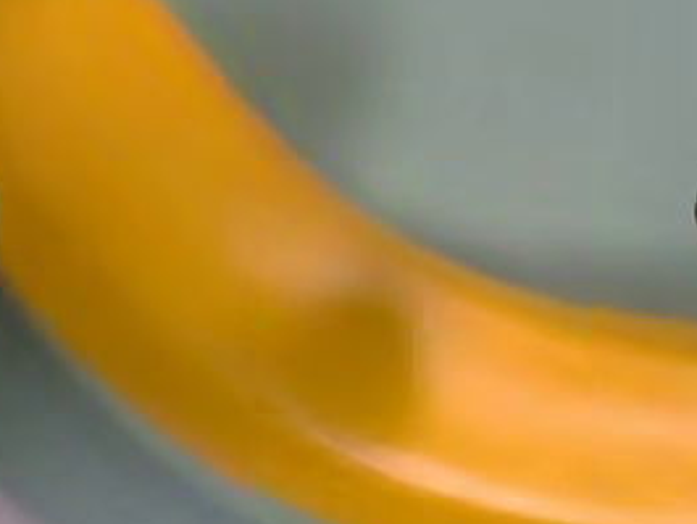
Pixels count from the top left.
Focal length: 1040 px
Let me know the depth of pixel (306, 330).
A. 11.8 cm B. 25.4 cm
A
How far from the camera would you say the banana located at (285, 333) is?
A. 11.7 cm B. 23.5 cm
A
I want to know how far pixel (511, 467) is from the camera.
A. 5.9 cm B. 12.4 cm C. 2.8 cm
B
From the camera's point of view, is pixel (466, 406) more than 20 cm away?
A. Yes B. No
B
